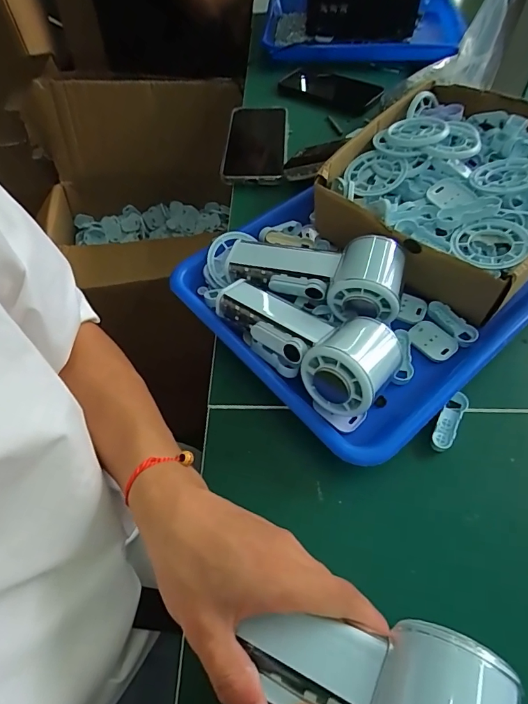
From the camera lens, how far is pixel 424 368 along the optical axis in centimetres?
33.8

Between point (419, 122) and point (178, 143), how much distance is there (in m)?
0.547

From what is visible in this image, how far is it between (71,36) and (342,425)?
4.612 feet

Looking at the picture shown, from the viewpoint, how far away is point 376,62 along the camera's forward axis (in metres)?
0.651

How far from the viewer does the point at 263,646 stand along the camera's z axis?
206 mm

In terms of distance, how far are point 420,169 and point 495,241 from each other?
100 mm

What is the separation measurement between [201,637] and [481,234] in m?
0.341

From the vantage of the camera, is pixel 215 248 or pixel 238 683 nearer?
pixel 238 683

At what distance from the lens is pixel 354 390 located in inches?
11.32

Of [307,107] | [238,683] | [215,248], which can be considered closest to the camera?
[238,683]

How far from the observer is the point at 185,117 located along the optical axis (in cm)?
77.2

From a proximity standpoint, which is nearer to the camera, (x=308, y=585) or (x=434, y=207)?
(x=308, y=585)

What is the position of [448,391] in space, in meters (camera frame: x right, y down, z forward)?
(0.138, 0.030, 0.309)

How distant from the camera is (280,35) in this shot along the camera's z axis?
0.772 m

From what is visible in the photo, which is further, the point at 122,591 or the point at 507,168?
the point at 507,168

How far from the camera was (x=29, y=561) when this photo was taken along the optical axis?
0.753 ft

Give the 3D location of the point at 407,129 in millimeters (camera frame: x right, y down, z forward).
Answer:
(137, -213, 396)

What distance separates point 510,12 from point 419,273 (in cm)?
33.6

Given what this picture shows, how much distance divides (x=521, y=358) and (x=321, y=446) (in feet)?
0.608

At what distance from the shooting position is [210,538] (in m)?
0.220

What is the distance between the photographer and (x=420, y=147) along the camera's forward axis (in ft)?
1.213

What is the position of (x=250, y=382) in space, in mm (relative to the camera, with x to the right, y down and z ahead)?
(-11, 25, 337)

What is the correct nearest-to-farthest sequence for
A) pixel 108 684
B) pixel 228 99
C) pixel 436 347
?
pixel 108 684 → pixel 436 347 → pixel 228 99
